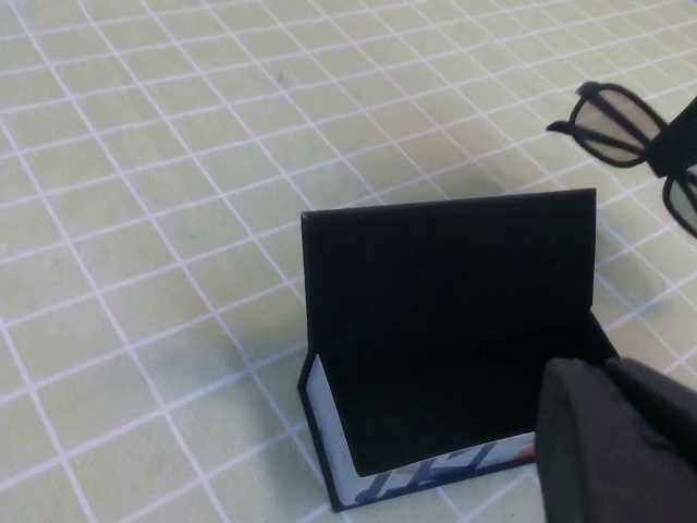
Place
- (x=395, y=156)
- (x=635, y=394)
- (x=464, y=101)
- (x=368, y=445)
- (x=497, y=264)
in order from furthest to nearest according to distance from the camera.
(x=464, y=101) → (x=395, y=156) → (x=497, y=264) → (x=368, y=445) → (x=635, y=394)

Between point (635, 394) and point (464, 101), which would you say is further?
point (464, 101)

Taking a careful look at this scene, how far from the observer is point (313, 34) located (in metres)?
0.562

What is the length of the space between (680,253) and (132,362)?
380 millimetres

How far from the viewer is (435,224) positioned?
1.029ft

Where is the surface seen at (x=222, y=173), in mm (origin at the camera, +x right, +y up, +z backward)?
(-79, 63, -430)

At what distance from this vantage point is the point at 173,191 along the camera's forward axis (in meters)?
0.412

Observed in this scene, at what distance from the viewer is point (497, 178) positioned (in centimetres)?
48.6

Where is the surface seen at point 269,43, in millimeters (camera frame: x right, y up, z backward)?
(-61, 187, -541)

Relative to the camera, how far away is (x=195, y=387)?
32.6cm

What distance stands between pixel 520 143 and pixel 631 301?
0.515 feet

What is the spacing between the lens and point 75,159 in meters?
0.415

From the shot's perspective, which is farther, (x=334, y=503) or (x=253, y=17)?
(x=253, y=17)

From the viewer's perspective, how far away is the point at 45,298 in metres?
0.345

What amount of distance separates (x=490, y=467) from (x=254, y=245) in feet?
0.597

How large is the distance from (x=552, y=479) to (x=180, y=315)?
0.907ft

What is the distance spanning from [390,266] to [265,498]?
0.394ft

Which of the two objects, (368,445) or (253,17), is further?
(253,17)

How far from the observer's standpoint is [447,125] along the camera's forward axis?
1.693ft

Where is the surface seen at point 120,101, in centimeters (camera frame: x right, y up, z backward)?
(-15.5, 11.7, -45.8)

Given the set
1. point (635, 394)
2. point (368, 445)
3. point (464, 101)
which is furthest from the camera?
point (464, 101)

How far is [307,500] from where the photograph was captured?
11.84 inches

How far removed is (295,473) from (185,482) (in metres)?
0.050
